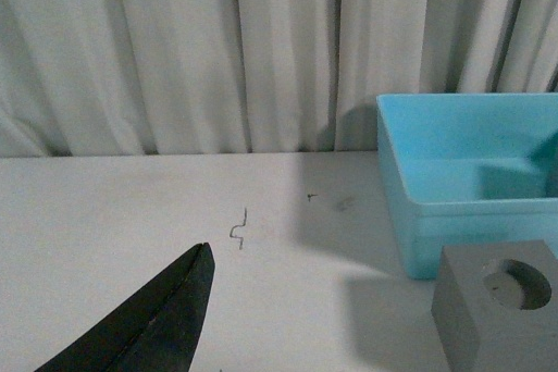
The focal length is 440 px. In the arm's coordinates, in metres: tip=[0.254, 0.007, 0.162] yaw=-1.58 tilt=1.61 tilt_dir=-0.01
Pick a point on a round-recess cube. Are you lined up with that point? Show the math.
Round-recess cube: at (511, 336)
Going straight down, the gripper lands: below the image
Error right in the image ≈ 0.108 m
Error up in the image ≈ 0.115 m
Image right, in the arm's axes = (cos(yaw), sin(yaw)) = (cos(-1.58), sin(-1.58)) = (-0.009, -1.000)
Image up, in the arm's axes = (-sin(yaw), cos(yaw)) = (1.000, -0.009)
Move = error right × image right + error up × image up = 0.108 × (-0.009, -1.000) + 0.115 × (1.000, -0.009) = (0.114, -0.109) m
Target = tip + move = (0.254, 0.007) + (0.114, -0.109) = (0.368, -0.102) m
Length of the move = √(0.114² + (-0.109)²) = 0.158 m
Lined up (within 0.02 m)? 0.158 ≥ 0.02, so no
